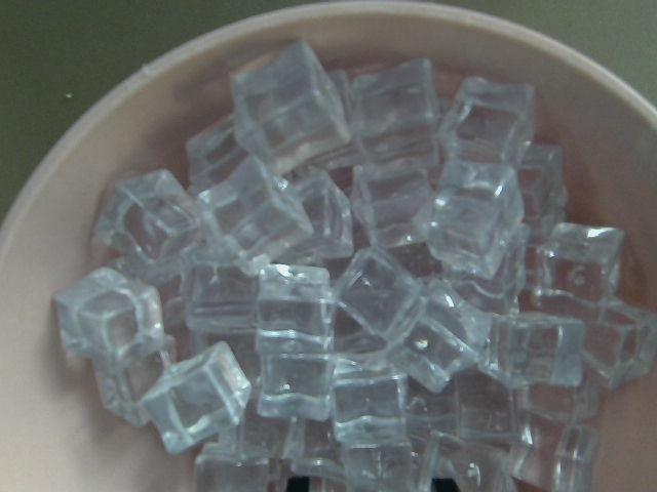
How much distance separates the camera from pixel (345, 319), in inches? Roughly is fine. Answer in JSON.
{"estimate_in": 6}
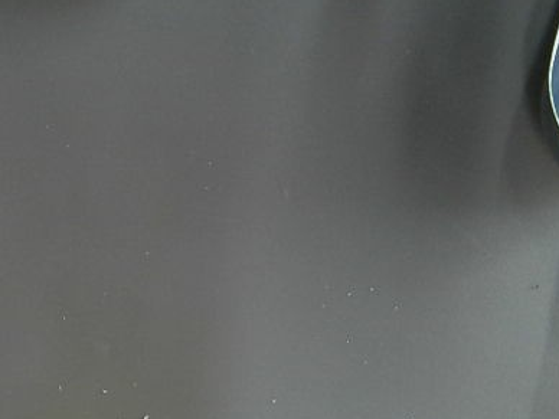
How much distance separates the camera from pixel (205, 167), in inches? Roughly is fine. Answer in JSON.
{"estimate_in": 13}
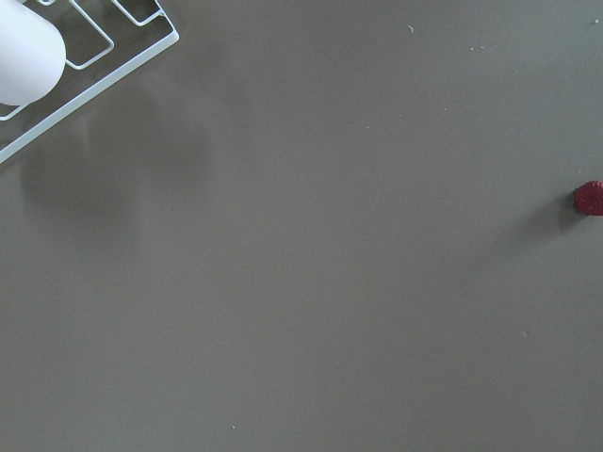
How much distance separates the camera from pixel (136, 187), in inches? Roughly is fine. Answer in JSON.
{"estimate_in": 16}
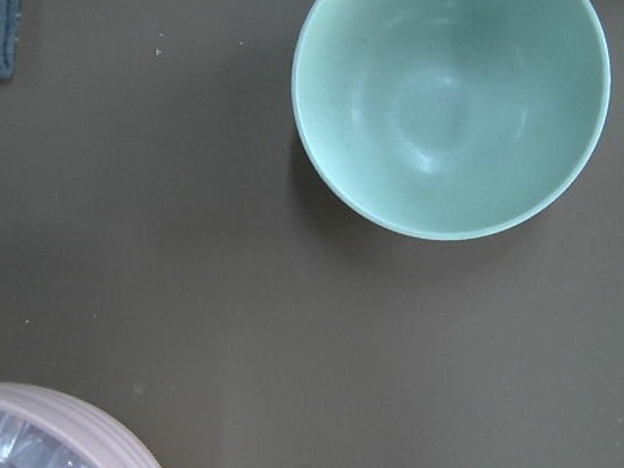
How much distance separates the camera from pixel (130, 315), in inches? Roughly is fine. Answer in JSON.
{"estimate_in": 13}
